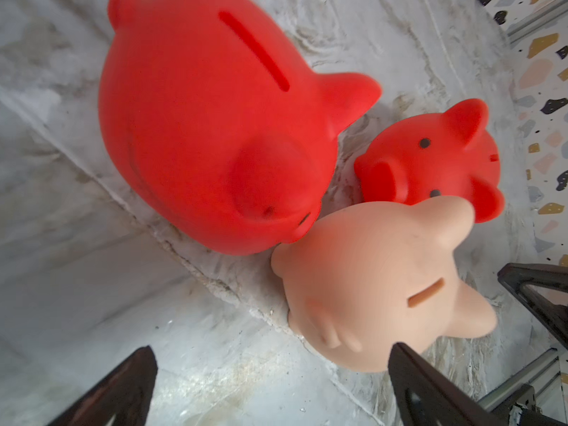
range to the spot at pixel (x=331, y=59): 0.265 m
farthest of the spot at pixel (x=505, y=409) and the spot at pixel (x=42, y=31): The spot at pixel (x=505, y=409)
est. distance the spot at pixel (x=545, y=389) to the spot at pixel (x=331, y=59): 0.713 m
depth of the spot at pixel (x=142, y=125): 0.087 m
